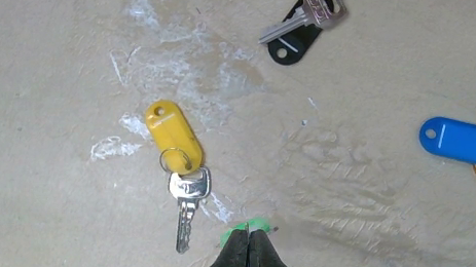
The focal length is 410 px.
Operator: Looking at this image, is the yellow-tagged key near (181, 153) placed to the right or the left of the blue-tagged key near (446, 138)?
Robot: left
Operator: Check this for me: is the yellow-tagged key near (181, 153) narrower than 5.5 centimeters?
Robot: Yes
